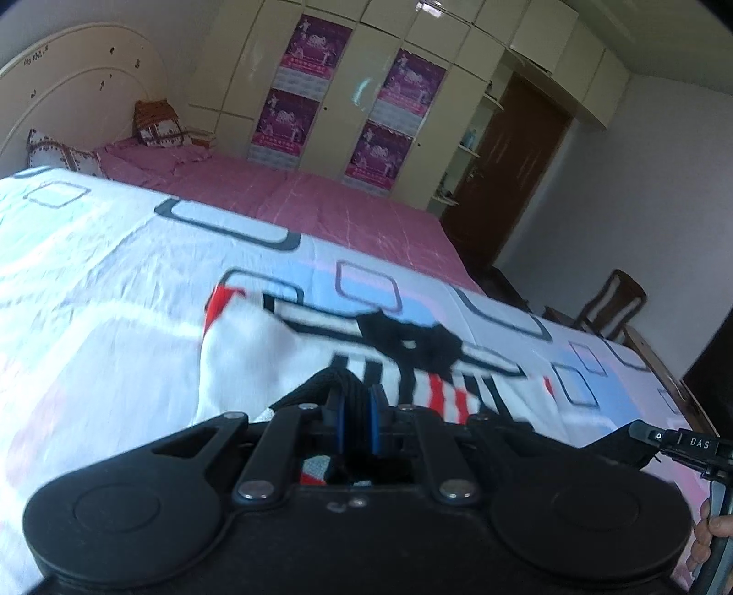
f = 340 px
1. Is there a bed in this image? Yes or no?
Yes.
2. Check whether the camera can see a striped sweater. Yes or no?
Yes.
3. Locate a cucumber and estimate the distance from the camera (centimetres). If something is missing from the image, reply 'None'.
None
